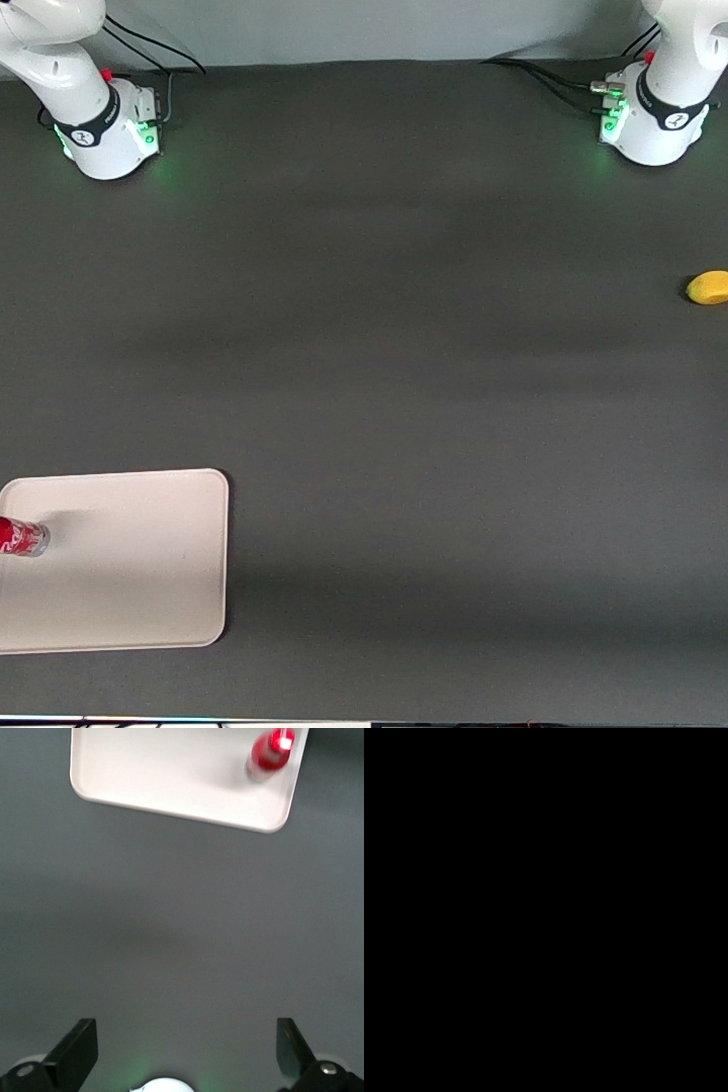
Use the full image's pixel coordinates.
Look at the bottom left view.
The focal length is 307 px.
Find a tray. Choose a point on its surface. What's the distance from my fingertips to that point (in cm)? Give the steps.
Where the fingertips would meet: at (183, 1023), depth ≈ 15.5 cm
Tray: at (167, 772), depth ≈ 51.4 cm
Forward = object depth - fingertip depth = 51.4 - 15.5 = 35.9 cm
Right of the fingertips ≈ -4.9 cm
Down from the fingertips ≈ -30.1 cm
Distance = √(forward² + right² + down²) = √(35.9² + (-4.9)² + (-30.1)²) = 47.1 cm
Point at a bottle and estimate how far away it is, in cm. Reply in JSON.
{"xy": [269, 751], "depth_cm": 38.0}
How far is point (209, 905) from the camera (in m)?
0.583
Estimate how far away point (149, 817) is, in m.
0.536
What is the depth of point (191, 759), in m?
0.507
